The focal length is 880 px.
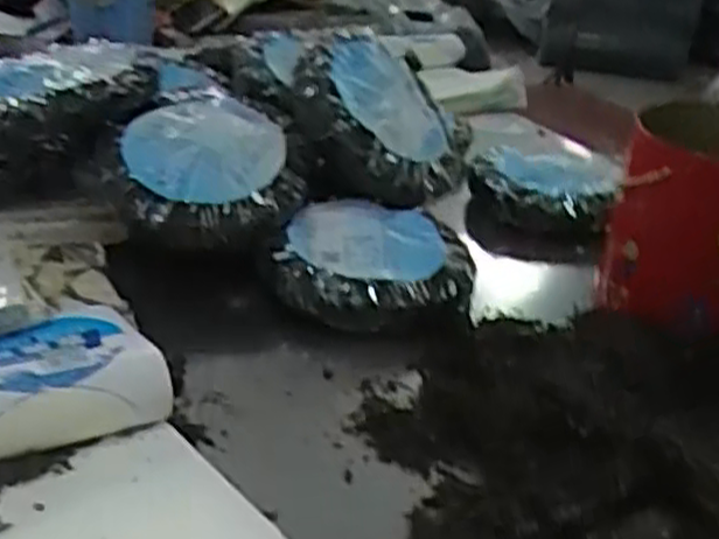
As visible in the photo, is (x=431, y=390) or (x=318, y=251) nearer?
(x=431, y=390)

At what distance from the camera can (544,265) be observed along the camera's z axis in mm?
974

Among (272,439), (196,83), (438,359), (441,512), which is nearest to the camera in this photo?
(441,512)

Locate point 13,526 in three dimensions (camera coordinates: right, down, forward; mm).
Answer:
(-208, 155, 532)

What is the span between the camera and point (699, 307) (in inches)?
29.52

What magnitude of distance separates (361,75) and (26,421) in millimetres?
468

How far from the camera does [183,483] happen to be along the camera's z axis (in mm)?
572

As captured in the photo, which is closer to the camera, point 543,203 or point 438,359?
point 438,359

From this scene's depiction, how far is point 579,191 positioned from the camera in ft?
3.282

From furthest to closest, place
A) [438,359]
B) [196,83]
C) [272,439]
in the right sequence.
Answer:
[196,83] > [438,359] > [272,439]

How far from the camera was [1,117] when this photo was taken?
764 millimetres

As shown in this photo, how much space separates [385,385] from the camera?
2.362 ft

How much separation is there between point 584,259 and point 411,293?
0.903 ft

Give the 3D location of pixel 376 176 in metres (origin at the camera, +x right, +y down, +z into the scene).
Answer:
(0.017, -0.092, 0.874)

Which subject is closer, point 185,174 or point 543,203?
point 185,174

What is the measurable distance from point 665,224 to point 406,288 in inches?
9.16

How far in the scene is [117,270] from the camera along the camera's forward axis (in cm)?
80.3

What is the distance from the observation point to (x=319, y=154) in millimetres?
901

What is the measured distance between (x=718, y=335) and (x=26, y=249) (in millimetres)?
607

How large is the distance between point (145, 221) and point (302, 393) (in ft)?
0.747

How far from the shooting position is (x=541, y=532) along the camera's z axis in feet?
1.796

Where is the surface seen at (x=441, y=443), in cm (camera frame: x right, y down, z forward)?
(6.0, 12.8, 64.9)

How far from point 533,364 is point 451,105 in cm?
71.7
